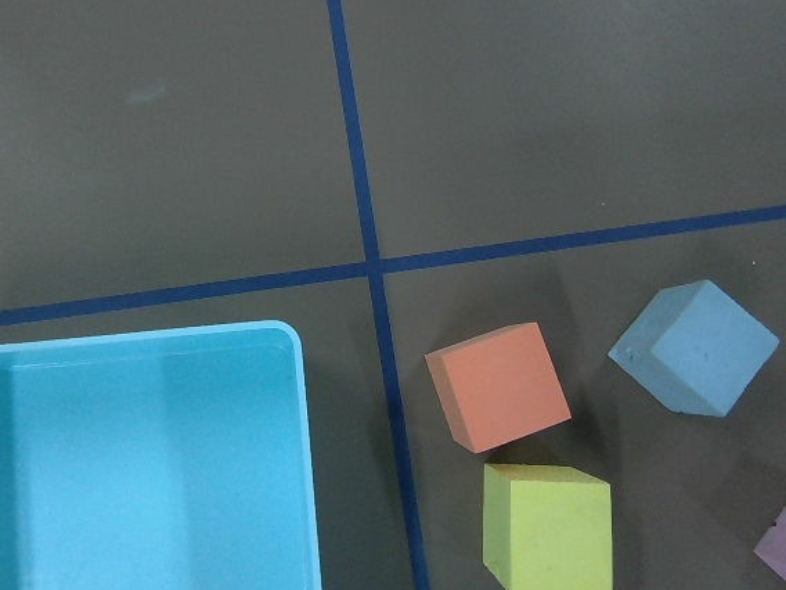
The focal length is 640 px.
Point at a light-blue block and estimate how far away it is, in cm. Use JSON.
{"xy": [695, 349], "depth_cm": 39.2}
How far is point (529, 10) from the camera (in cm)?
47.5
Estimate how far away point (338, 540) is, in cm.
42.0
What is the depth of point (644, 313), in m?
0.446
